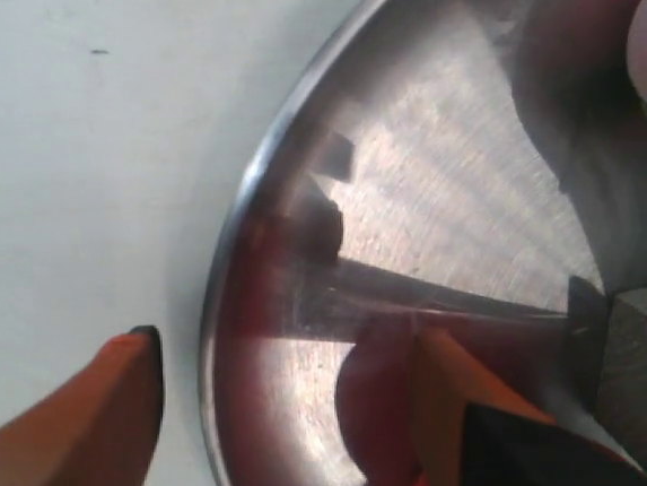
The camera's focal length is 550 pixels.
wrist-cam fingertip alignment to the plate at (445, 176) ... right by 45 mm; up by 27 mm
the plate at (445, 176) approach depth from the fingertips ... 55 mm
